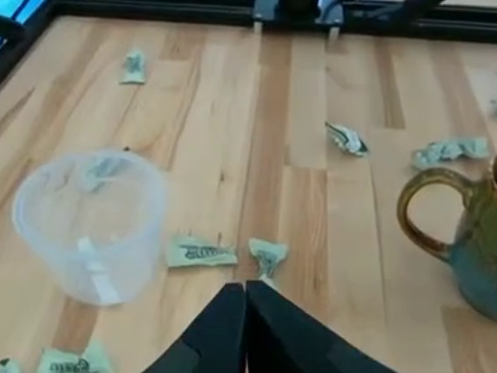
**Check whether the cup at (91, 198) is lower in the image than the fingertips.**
No.

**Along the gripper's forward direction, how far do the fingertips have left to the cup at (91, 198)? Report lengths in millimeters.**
Projected onto the approach axis, the distance from the fingertips to the cup at (91, 198) comes to 266 mm.

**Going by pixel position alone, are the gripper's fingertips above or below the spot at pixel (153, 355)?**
In the shot, the gripper's fingertips are above the spot at pixel (153, 355).

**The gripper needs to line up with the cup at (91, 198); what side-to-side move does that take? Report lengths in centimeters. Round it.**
The off-center distance of the cup at (91, 198) from the gripper centerline is 11 cm to the left.

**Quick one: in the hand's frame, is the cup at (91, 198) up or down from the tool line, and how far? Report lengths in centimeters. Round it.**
For the arm to point straight at the cup at (91, 198), its up/down shift in gripper coordinates is 6 cm down.

